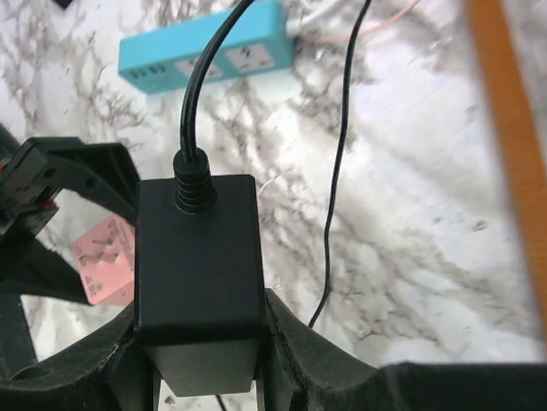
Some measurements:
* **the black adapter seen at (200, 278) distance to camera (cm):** 9.2
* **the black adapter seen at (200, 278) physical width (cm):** 3.0
